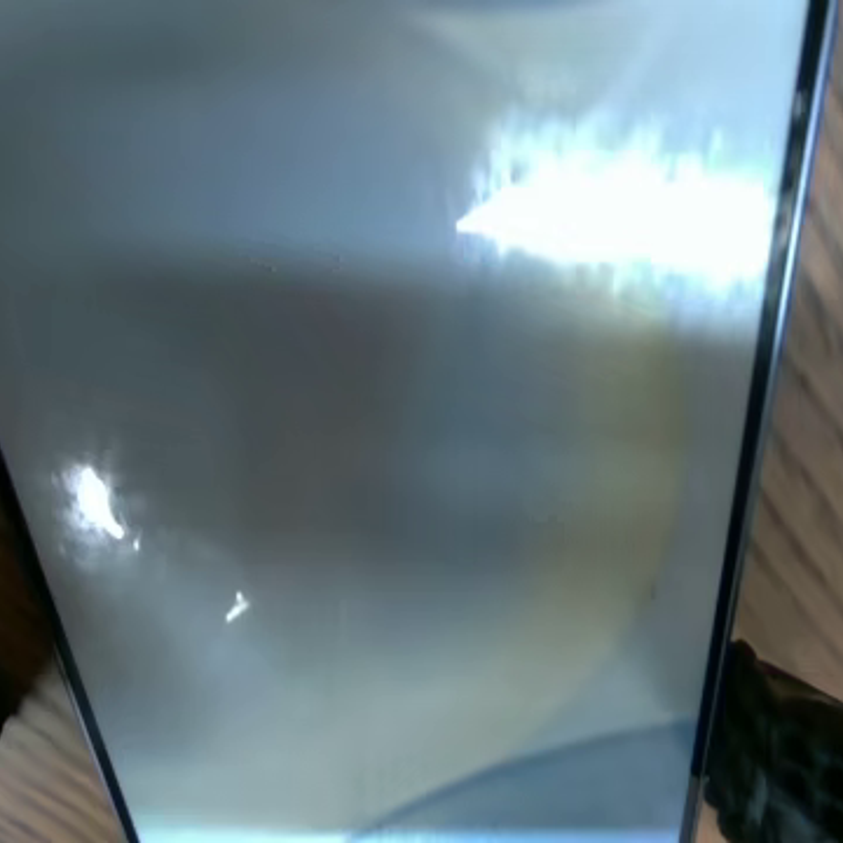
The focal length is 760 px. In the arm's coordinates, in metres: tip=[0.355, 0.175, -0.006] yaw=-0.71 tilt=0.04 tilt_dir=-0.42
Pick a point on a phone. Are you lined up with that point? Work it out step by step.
Phone: pixel (354, 247)
Where the gripper would land: (345, 684)
Error right in the picture: about 0.000 m
Error up in the picture: about 0.055 m
Picture right, in the arm's axes = (cos(yaw), sin(yaw)) = (cos(-0.71), sin(-0.71)) = (0.758, -0.652)
Picture up, in the arm's axes = (-sin(yaw), cos(yaw)) = (0.652, 0.758)
Move = error right * picture right + error up * picture up = 0.000 * (0.758, -0.652) + 0.055 * (0.652, 0.758) = (0.036, 0.042) m
New position = tip + move = (0.355, 0.175) + (0.036, 0.042) = (0.391, 0.217) m
Distance to move = sqrt(0.036^2 + 0.042^2) = 0.055 m
Lined up (within 0.02 m)? 0.055 >= 0.02, so no
